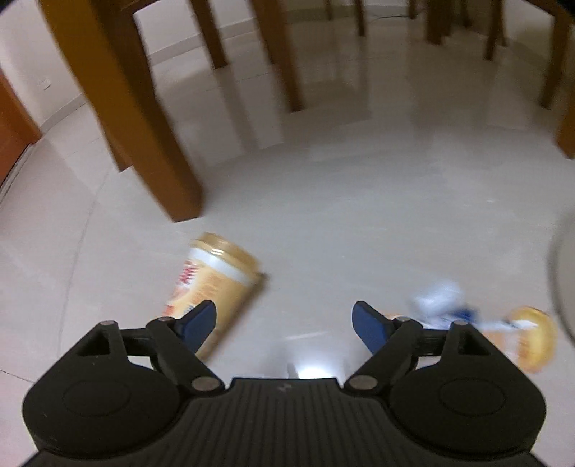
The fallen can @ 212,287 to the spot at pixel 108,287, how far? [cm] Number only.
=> 21.9
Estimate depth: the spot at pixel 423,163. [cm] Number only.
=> 34.5
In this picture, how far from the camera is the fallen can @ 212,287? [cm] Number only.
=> 23.1
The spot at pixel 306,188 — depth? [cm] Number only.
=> 34.5
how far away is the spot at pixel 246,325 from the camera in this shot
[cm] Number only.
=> 26.0
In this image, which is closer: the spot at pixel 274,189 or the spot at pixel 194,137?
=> spot at pixel 274,189
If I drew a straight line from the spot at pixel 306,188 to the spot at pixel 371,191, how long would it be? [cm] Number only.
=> 8.5
